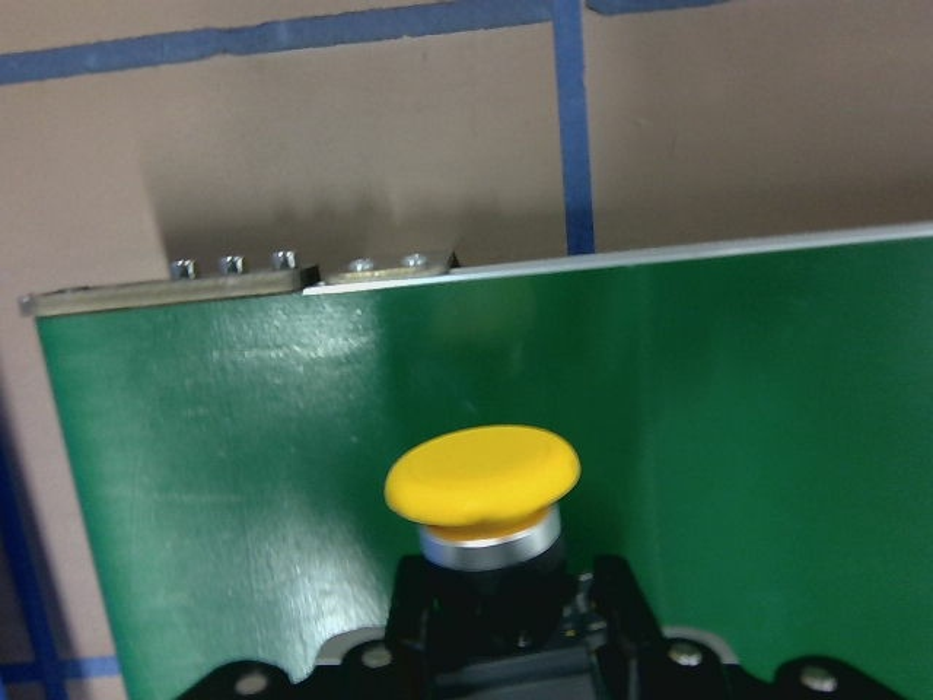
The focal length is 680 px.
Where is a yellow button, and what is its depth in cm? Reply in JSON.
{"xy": [477, 481], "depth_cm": 14.6}
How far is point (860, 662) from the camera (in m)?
0.202
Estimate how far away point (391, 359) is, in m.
0.186
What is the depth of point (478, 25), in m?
0.230
